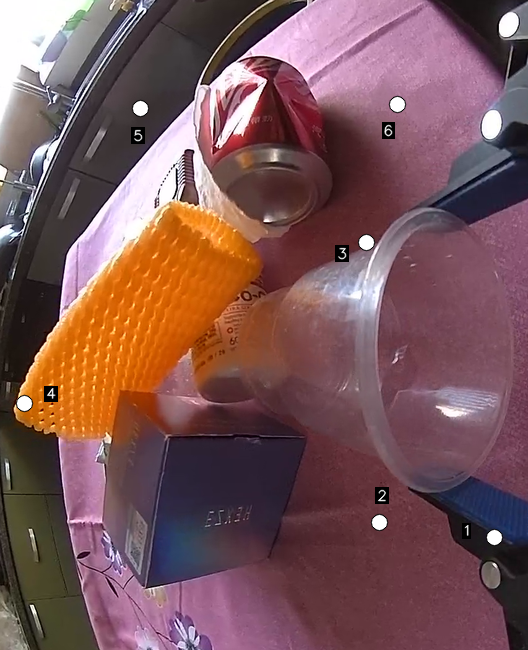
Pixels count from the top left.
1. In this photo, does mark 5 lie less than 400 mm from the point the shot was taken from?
No.
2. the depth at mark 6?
About 175 mm.
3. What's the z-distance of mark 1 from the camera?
About 60 mm.
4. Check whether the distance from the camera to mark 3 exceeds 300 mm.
No.
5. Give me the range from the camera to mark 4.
About 156 mm.
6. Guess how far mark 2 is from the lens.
About 140 mm.
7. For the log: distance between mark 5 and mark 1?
About 928 mm.
